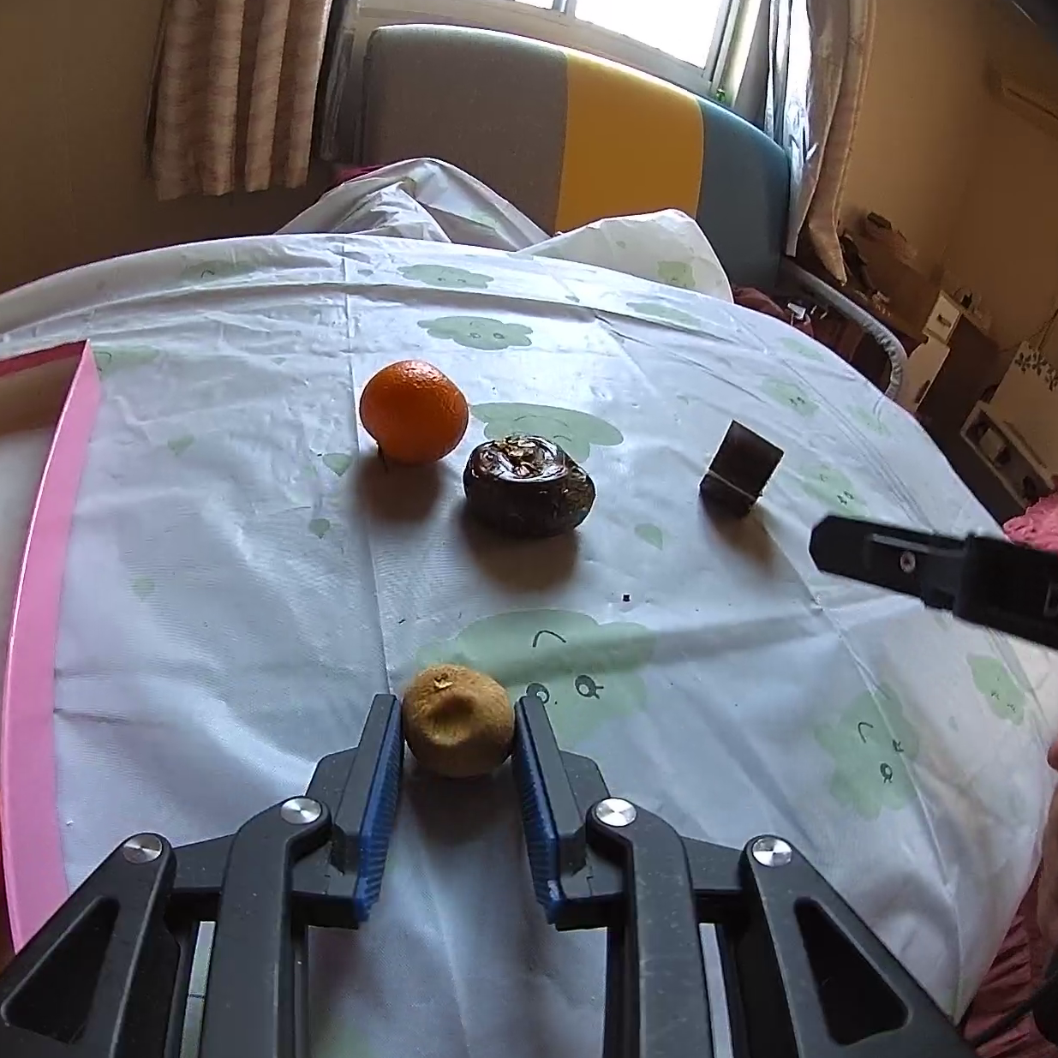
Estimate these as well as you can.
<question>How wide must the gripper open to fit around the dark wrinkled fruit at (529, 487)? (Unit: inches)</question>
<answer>1.7 inches</answer>
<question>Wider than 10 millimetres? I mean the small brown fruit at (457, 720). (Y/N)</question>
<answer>Y</answer>
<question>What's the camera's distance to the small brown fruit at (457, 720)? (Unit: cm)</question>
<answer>10.7 centimetres</answer>
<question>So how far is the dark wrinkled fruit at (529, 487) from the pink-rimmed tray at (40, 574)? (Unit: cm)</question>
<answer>14.4 centimetres</answer>
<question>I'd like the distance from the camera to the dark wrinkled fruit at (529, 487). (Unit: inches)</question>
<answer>6.2 inches</answer>
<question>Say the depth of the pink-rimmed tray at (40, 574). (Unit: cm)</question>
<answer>10.8 centimetres</answer>
